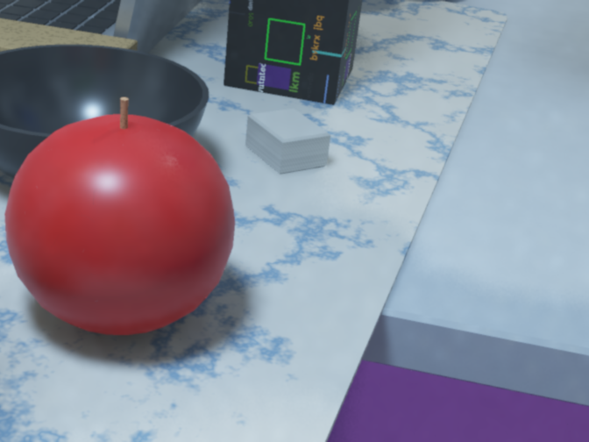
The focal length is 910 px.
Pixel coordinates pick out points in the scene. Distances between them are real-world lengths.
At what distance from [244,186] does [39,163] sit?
0.503 ft

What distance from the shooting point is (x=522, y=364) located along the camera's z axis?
1.173 feet

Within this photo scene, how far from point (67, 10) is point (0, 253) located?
0.296 metres

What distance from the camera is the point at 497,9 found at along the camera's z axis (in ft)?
2.566

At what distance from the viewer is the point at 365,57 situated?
0.622 m

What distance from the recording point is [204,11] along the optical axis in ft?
2.223

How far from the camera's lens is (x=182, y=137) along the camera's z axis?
308 millimetres

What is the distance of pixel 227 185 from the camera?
12.45 inches

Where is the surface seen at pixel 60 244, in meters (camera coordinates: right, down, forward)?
(-0.072, 0.007, 0.280)

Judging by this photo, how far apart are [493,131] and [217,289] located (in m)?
0.247

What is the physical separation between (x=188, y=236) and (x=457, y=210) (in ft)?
0.625

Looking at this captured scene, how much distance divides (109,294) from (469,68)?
1.321 ft

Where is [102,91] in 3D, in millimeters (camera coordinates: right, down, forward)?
(-97, -66, 459)

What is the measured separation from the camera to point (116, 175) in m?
0.282

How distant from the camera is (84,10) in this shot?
1.989ft

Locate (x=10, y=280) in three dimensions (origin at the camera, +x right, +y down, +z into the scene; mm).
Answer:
(-108, 23, 343)

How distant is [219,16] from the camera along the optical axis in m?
0.672
